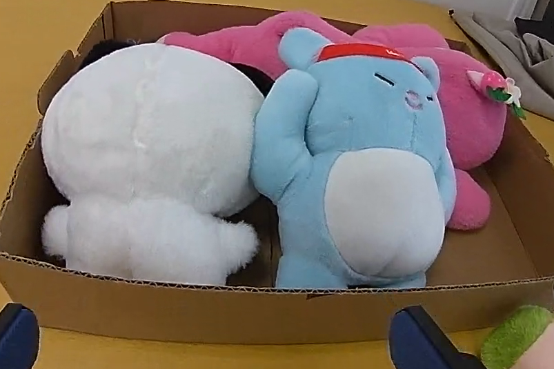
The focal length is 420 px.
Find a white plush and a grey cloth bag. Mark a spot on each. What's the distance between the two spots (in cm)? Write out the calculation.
White plush: at (145, 156), depth: about 23.5 cm
Grey cloth bag: at (545, 74), depth: about 53.7 cm
Gap in the image plane: about 62.0 cm
Depth gap = 53.7 - 23.5 = 30.2 cm
Total distance = sqrt(gap in the image plane^2 + depth gap^2) = sqrt(62.0^2 + 30.2^2) = 69.0 cm
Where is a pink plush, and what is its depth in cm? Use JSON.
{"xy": [469, 108], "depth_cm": 32.6}
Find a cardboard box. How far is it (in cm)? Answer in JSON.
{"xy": [290, 315], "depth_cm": 23.0}
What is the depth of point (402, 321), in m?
0.10
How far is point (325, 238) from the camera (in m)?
0.24
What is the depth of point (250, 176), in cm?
27.1
